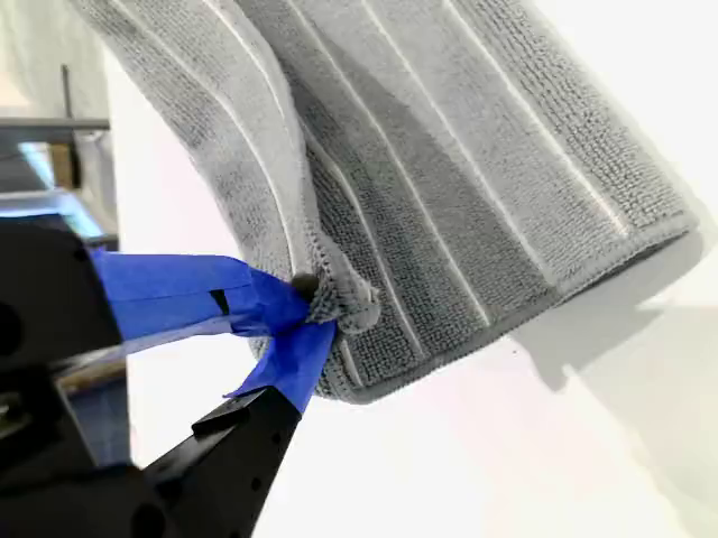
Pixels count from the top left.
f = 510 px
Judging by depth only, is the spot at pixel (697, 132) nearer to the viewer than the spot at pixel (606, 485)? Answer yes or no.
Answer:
yes
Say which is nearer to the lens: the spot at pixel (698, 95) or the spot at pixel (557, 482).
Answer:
the spot at pixel (698, 95)
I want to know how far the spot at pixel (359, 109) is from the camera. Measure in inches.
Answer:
7.7 inches
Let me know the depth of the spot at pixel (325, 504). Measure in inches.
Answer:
13.1 inches
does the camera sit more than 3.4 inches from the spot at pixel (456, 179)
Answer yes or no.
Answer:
yes
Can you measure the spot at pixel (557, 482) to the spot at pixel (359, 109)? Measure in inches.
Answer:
6.5 inches
